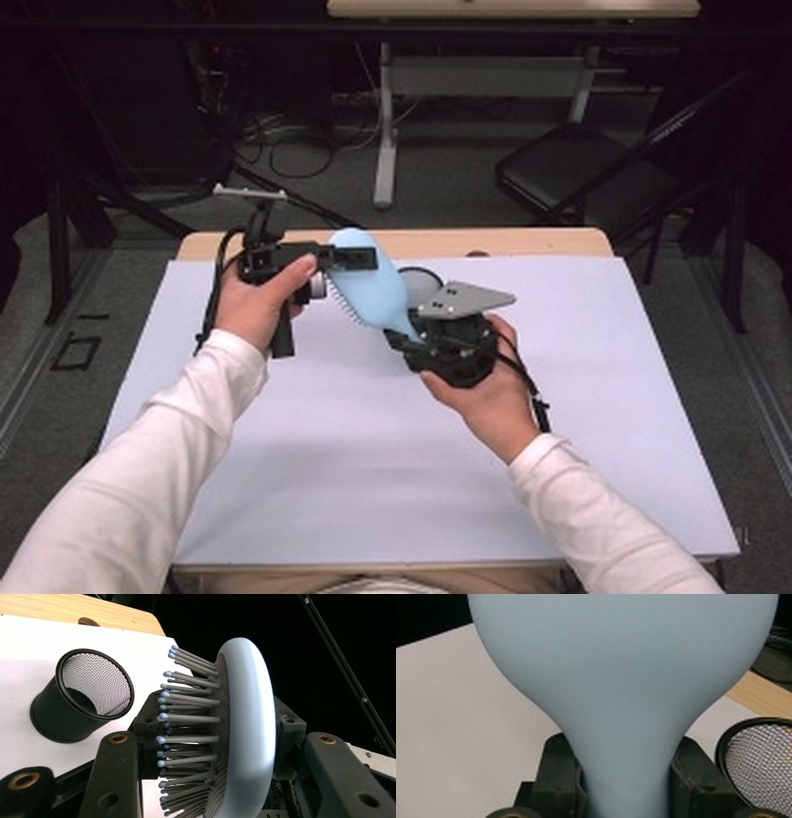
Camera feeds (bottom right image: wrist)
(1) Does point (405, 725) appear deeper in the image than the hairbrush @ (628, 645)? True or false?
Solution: true
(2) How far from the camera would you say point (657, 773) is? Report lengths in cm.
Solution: 8.3
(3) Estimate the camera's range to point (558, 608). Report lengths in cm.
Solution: 7.4
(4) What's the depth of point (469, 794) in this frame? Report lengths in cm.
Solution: 30.2
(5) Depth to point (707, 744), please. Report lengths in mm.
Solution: 363
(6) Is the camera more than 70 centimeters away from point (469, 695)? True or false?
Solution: false
